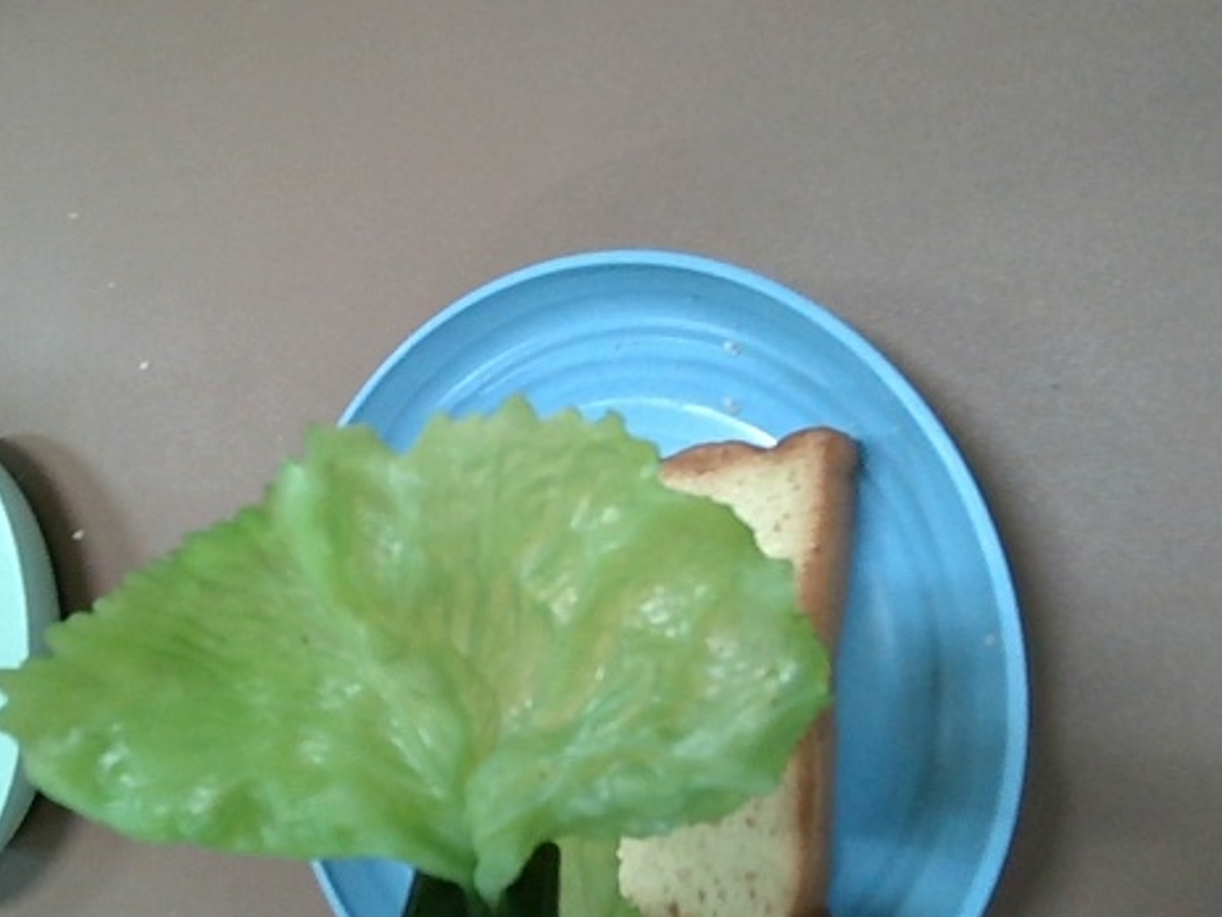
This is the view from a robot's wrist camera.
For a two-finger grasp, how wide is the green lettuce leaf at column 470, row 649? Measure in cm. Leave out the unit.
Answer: 9.7
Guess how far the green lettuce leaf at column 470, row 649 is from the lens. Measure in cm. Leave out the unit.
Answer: 13.7
